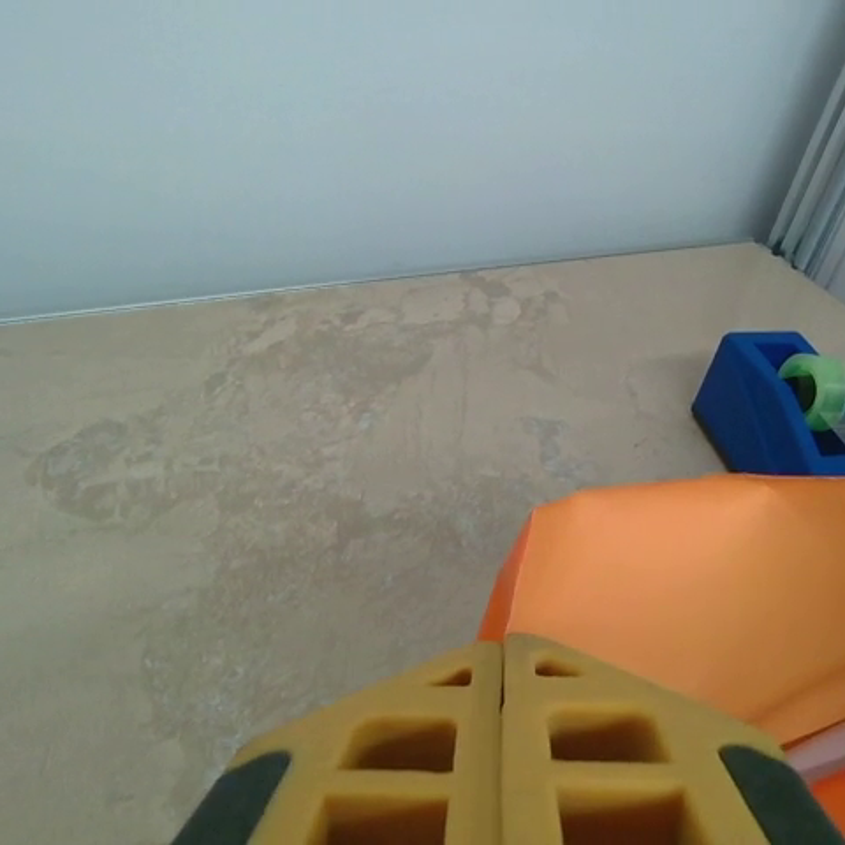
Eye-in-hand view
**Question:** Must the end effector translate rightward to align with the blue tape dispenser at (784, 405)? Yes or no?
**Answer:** Yes

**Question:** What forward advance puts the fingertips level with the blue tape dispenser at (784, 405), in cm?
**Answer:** Approximately 28.5 cm.

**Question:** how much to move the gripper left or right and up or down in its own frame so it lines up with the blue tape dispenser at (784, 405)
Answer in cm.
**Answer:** Right by 16.1 cm and down by 9.3 cm.

